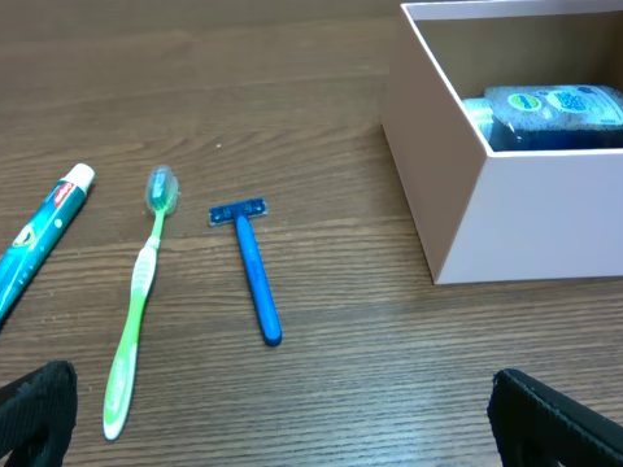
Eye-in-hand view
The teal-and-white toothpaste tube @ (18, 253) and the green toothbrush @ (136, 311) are 9.5 centimeters apart.
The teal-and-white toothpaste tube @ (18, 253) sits 26.2 centimeters from the camera.
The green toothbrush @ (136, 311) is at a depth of 24.5 centimeters.
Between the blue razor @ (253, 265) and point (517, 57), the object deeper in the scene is point (517, 57).
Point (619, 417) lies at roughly 21.7 centimeters from the camera.
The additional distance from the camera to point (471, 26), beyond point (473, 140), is 12.4 centimeters.
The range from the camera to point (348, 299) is 26.2 centimeters.
